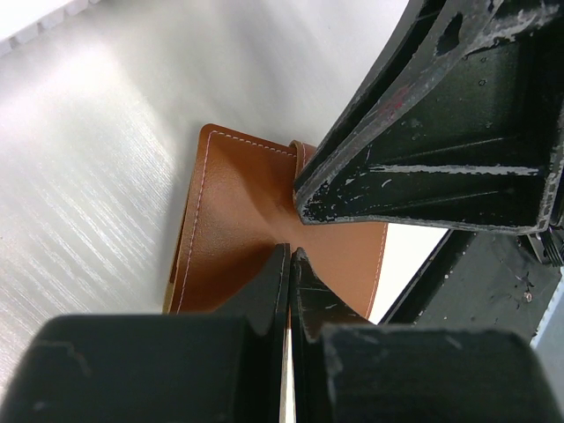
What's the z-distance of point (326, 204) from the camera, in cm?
12.5 centimetres
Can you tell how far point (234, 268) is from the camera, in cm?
14.3 centimetres
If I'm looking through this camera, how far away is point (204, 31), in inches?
5.7 inches
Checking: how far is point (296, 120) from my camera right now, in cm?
17.0 centimetres
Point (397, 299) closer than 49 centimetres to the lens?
Yep
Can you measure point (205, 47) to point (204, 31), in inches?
0.3 inches
